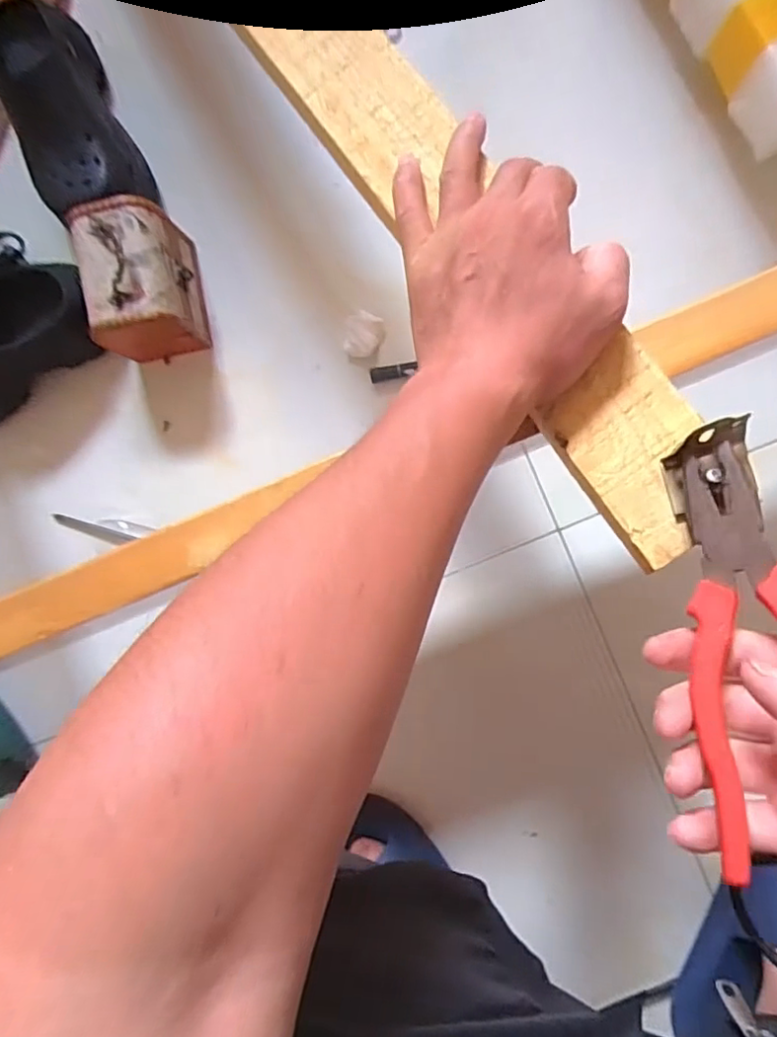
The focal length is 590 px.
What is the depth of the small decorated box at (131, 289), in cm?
60.0
